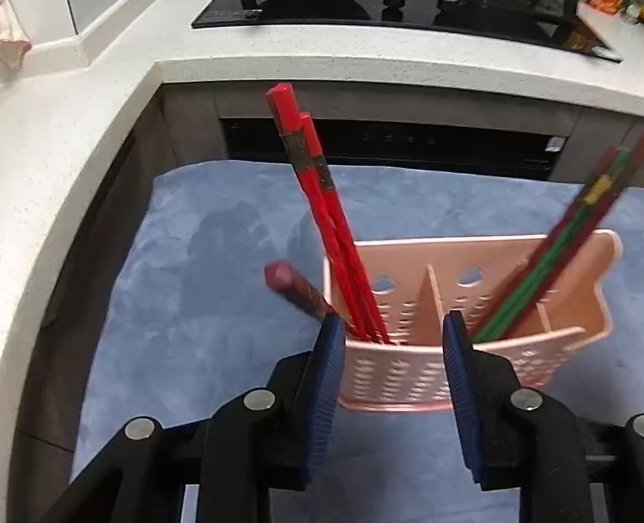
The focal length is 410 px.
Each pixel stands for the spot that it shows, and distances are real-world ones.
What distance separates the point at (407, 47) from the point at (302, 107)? 17.9 cm
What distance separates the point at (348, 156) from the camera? 66.4 cm
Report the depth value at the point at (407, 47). 51.0 cm
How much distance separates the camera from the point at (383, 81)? 52.1 cm
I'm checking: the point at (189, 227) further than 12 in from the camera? Yep
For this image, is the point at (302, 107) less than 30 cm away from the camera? Nope
